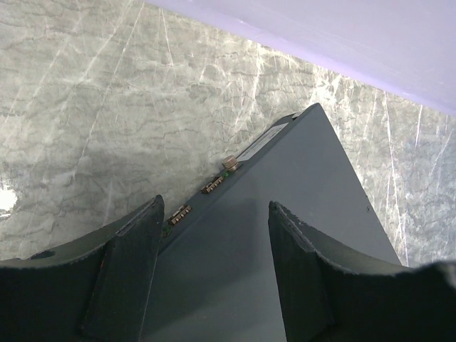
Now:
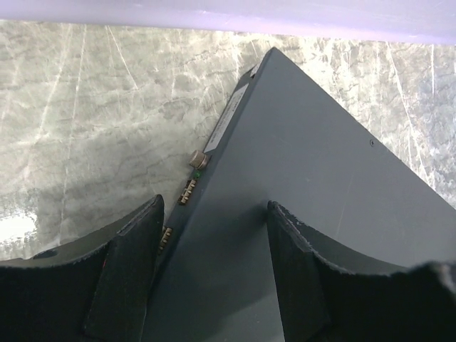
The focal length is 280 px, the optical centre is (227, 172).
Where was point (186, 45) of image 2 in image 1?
[220, 43]
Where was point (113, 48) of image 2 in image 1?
[161, 27]
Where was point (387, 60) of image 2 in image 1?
[382, 106]
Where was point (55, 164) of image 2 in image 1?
[89, 107]
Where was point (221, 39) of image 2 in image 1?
[250, 47]
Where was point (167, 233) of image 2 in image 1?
moved
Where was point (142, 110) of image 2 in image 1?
[172, 85]
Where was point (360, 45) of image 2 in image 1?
[362, 87]
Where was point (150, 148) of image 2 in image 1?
[171, 118]
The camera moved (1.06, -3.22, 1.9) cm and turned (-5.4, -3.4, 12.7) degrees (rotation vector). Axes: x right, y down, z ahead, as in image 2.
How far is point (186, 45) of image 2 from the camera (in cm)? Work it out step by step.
Match in image 1: (220, 43)
Lens distortion: small
Without the rotation = (220, 43) rotated by (5.4, 3.4, -12.7) degrees = (204, 13)
Parallax in y = 13 − 45 = -32 px
Pixels from centre = 13 − 172 = -159 px
Depth = (focal length × move down − pixels from centre × move ahead) ÷ parallax = (280 × (-3.22) − (-159) × 1.9) ÷ (-32) = (-901.6 − (-302.1)) ÷ (-32) = -599.5 ÷ (-32) = 18.7 cm
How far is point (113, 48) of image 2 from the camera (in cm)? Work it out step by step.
Match in image 1: (161, 27)
Lens distortion: small
Without the rotation = (161, 27) rotated by (5.4, 3.4, -12.7) degrees = (141, 12)
Parallax in y = 12 − 48 = -36 px
Pixels from centre = 12 − 172 = -160 px
Depth = (focal length × move down − pixels from centre × move ahead) ÷ parallax = (280 × (-3.22) − (-160) × 1.9) ÷ (-36) = (-901.6 − (-304)) ÷ (-36) = -597.6 ÷ (-36) = 16.6 cm
